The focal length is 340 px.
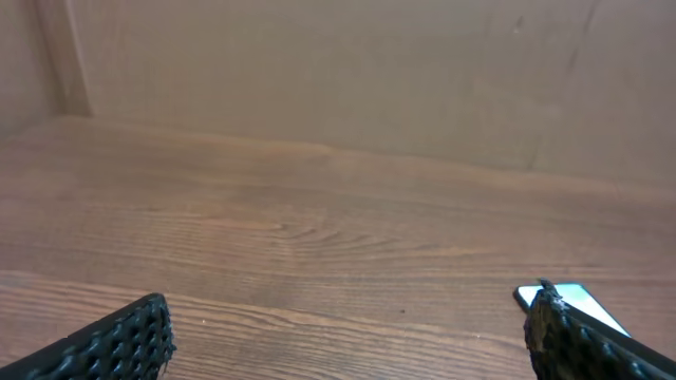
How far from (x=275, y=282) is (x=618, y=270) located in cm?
38.7

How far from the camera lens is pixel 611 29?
0.506m

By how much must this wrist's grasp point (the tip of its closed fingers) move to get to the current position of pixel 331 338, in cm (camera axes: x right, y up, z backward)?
(-0.5, -8.7, -18.5)

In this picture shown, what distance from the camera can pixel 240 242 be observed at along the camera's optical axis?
0.374m

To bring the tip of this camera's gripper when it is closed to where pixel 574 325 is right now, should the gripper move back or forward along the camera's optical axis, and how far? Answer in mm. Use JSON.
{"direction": "back", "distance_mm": 23}

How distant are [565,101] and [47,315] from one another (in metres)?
0.716

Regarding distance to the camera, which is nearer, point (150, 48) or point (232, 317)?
point (232, 317)

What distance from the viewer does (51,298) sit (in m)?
0.290

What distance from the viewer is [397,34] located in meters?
0.534

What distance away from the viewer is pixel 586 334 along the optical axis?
0.069m

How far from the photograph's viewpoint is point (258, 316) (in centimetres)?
29.2

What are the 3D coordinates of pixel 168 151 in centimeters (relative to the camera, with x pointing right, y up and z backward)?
(-27.4, 6.4, -55.1)

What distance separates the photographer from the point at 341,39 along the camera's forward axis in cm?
54.4

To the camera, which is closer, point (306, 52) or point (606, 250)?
point (606, 250)

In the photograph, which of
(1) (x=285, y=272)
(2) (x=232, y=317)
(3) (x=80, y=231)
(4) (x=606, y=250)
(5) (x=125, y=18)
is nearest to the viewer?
(2) (x=232, y=317)

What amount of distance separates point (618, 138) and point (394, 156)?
0.380 meters

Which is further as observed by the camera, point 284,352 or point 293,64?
point 293,64

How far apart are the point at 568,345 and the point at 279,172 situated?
18.75 inches

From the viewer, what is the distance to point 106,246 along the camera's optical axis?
1.148 feet

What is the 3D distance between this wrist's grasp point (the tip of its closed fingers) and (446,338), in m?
0.234

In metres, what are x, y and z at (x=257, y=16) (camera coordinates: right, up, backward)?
(-0.129, 0.276, -0.539)

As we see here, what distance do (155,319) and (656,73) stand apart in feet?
2.396

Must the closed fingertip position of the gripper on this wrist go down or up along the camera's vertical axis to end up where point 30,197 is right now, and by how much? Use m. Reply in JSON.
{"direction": "up", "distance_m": 0.025}

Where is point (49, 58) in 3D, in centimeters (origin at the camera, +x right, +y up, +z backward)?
(-51.0, 23.3, -59.8)

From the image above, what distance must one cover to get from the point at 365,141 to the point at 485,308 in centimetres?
36.9

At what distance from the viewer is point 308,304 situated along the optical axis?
0.309 meters

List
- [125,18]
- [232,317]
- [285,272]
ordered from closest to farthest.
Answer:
[232,317]
[285,272]
[125,18]
